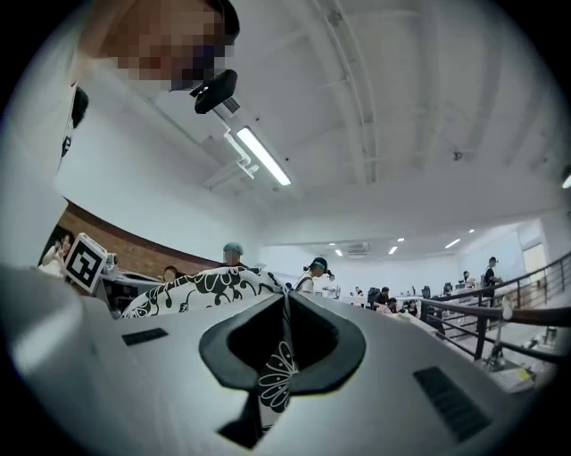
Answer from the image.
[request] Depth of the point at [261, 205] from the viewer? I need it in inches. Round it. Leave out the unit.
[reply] 144
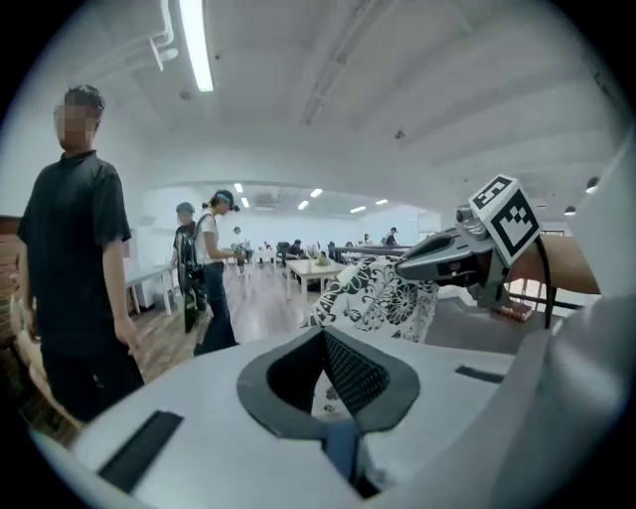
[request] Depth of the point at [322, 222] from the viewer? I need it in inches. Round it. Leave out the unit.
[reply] 204
